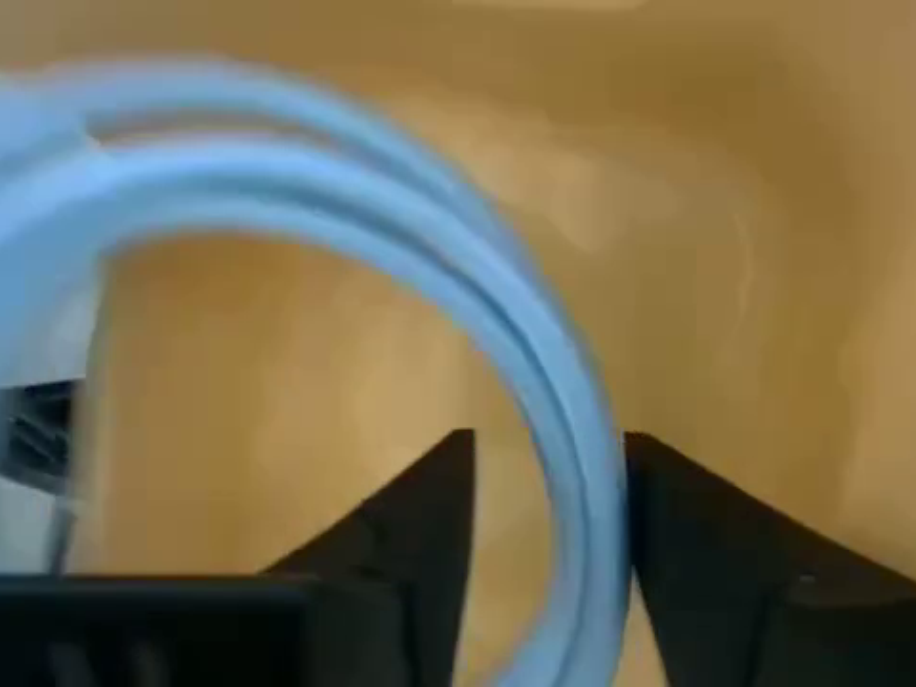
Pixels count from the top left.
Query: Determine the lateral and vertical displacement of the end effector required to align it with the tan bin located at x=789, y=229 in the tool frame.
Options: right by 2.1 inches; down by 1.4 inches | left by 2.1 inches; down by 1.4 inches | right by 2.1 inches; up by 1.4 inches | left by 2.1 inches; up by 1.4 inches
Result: right by 2.1 inches; up by 1.4 inches
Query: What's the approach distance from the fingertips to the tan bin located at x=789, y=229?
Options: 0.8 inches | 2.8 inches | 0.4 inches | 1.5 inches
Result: 1.5 inches
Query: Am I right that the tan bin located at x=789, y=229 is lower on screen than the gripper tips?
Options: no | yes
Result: no
